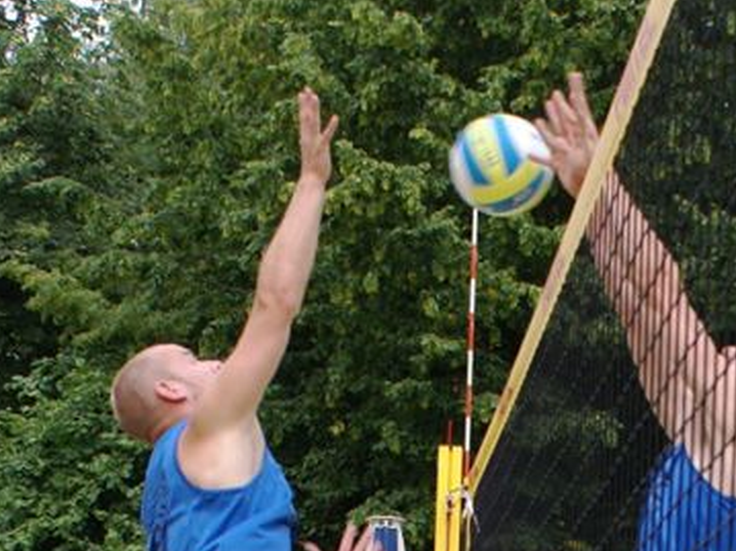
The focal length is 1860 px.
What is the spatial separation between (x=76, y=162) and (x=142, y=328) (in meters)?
5.86

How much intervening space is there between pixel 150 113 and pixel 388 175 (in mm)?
4176

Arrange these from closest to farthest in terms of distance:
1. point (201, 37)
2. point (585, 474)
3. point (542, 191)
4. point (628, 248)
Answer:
1. point (628, 248)
2. point (585, 474)
3. point (542, 191)
4. point (201, 37)

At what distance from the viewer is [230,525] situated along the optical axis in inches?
143

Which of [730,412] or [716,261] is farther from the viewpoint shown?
[716,261]

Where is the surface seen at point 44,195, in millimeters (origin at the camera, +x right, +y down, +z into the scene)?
(-3782, -934, 22019)

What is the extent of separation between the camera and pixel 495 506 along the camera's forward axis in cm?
690

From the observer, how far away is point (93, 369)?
61.7 ft

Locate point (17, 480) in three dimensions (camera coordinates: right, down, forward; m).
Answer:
(-3.39, 1.99, 18.24)

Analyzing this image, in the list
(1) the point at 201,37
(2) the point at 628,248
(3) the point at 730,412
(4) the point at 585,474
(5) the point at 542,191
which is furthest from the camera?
(1) the point at 201,37

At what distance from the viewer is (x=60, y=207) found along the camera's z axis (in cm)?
2201

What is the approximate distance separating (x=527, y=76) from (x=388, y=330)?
253 cm

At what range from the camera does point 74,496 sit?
1782 cm

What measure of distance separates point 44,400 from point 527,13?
6.65 meters

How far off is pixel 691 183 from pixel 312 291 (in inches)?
468

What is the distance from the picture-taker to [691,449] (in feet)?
11.6

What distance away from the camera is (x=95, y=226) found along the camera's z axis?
18.8m

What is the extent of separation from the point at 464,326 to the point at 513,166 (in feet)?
31.9

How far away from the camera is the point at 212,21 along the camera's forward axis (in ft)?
54.0

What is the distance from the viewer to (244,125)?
16567 mm

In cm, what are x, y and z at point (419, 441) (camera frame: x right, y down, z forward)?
(43, 140, 1568)

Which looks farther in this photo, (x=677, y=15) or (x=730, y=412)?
(x=677, y=15)

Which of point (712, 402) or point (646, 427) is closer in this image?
point (712, 402)
